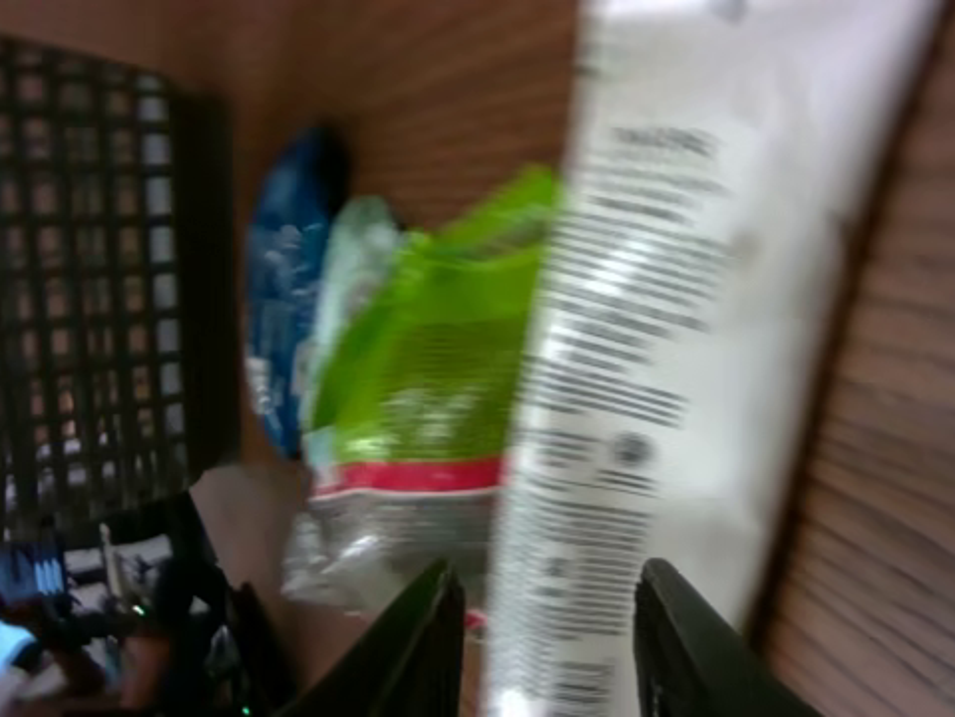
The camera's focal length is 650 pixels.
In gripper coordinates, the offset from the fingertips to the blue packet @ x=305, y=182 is 11.7 centimetres to the left, 1.8 centimetres up and 24.5 centimetres forward.
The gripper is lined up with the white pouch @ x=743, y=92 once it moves 3.8 centimetres to the right and 6.6 centimetres up.
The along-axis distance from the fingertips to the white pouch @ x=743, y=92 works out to 6.3 centimetres.
